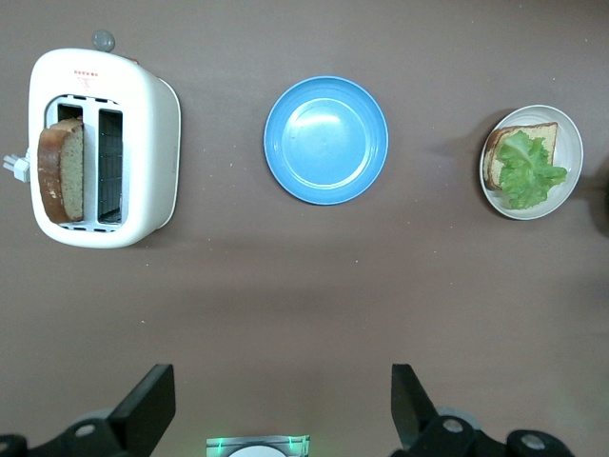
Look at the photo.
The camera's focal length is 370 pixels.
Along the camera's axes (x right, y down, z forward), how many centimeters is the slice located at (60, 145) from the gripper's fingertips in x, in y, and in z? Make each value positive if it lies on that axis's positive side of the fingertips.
-23.3, -14.8, 19.5
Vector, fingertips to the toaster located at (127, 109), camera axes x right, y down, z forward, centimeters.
-19.0, -20.0, 24.4
